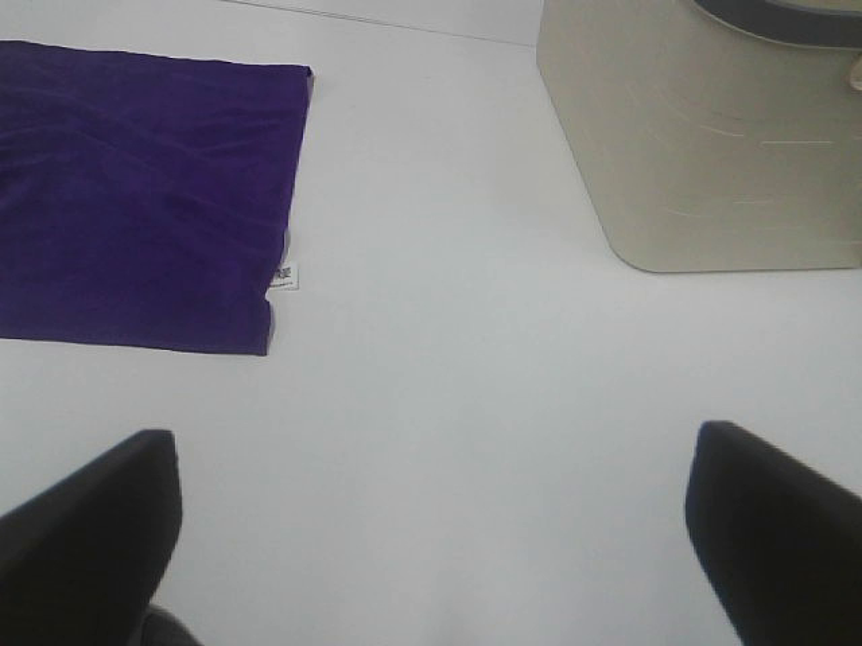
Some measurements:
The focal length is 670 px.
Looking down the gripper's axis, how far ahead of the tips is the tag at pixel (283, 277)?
33 cm

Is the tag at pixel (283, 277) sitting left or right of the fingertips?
left

